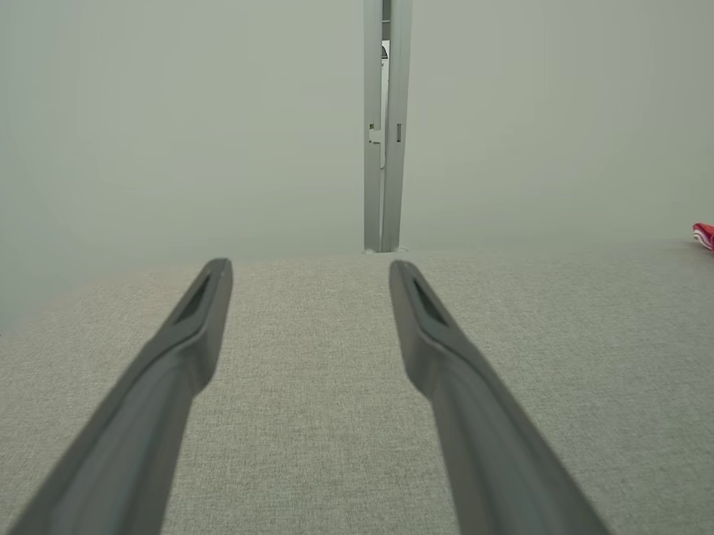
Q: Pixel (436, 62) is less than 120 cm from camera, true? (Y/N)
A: Y
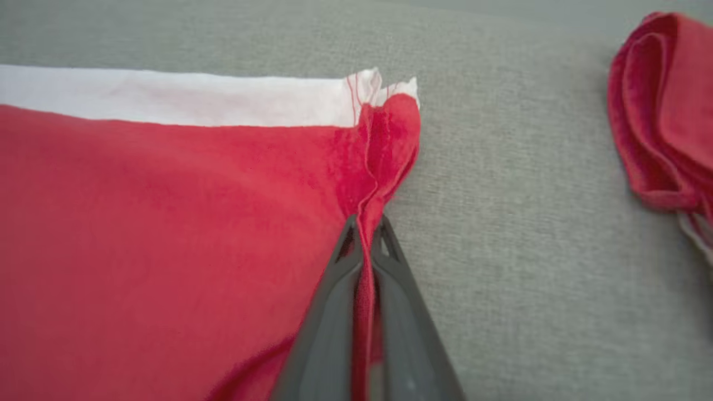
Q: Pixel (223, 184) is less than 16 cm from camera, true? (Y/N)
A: Y
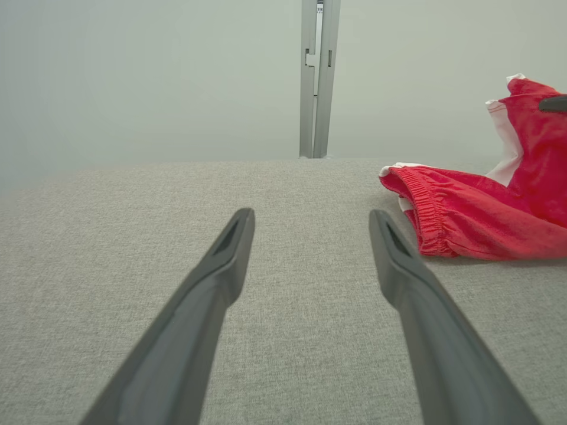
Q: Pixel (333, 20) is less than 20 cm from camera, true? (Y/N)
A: N
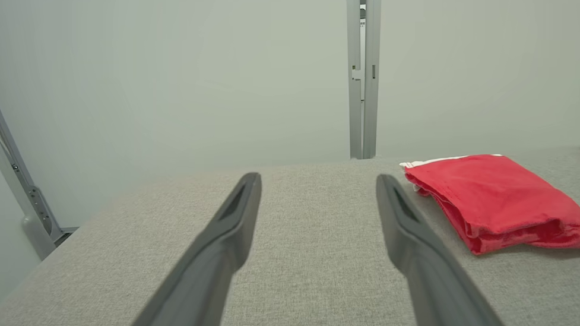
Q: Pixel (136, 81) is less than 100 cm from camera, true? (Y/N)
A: Y
